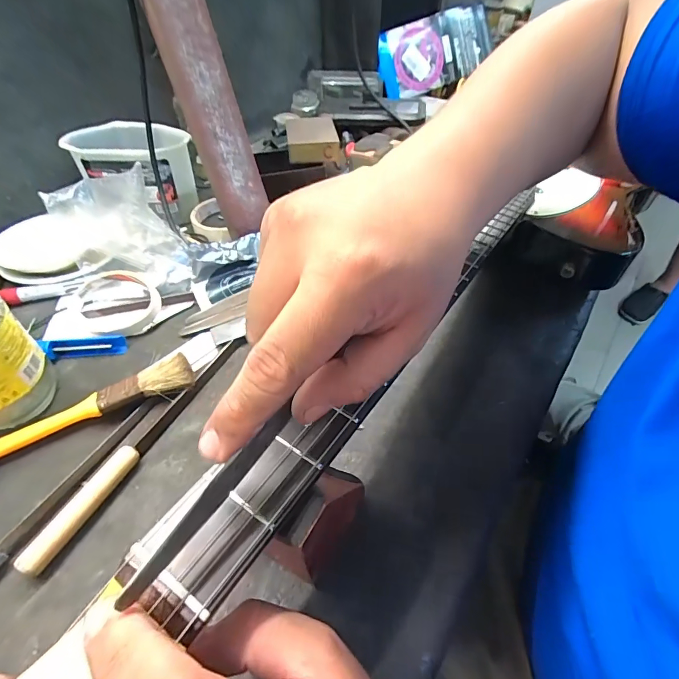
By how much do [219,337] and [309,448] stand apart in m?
0.212

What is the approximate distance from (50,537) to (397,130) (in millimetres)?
672

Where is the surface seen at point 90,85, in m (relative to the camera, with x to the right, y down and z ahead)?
(-0.285, -0.291, 0.444)

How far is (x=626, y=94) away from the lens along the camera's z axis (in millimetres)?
264

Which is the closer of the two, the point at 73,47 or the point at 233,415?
the point at 233,415

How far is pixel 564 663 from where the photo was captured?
0.936ft

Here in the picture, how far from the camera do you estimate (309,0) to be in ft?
1.862

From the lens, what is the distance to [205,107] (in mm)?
379

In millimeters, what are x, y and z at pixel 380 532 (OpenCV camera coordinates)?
(28, 132, 265)

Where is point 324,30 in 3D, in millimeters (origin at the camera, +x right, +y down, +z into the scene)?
(-23, -499, 625)

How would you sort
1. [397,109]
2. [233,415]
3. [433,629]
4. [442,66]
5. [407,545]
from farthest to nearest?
1. [442,66]
2. [397,109]
3. [407,545]
4. [433,629]
5. [233,415]

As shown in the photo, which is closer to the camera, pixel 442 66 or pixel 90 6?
pixel 90 6

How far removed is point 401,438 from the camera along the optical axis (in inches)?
12.25

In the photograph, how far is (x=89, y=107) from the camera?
454 millimetres

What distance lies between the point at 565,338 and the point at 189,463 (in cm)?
36.8

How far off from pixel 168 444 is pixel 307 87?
26.96 inches

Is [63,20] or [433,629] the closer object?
[433,629]

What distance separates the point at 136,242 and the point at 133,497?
26.5cm

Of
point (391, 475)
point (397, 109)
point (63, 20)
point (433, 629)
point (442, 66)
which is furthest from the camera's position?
point (442, 66)

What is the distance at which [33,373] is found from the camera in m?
0.302

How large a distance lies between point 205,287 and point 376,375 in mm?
293

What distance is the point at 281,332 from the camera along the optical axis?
140 millimetres

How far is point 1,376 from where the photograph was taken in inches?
10.90
